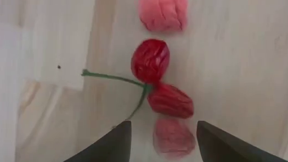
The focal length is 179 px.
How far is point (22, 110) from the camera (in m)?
0.13
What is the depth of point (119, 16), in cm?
11.4
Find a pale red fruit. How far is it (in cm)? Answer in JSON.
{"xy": [174, 137], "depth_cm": 10.8}
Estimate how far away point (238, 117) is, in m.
0.12
